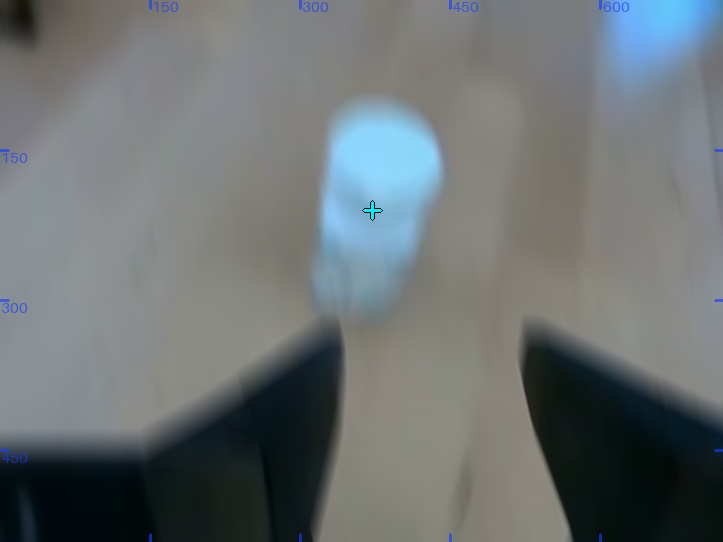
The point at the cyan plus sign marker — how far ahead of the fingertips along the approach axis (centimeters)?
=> 6
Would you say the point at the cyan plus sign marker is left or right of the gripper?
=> left
